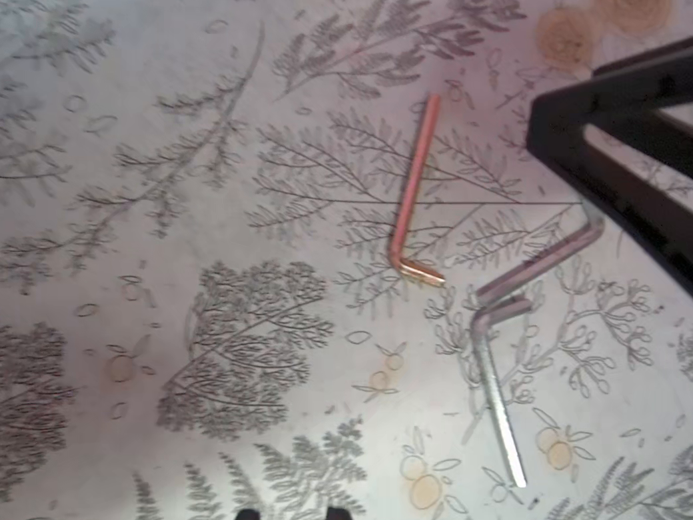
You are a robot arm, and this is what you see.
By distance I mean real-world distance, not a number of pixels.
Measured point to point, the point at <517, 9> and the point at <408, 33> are 2.0 inches apart.
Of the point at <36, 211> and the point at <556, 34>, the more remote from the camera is the point at <556, 34>.
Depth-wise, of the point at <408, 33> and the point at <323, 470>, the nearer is the point at <323, 470>.
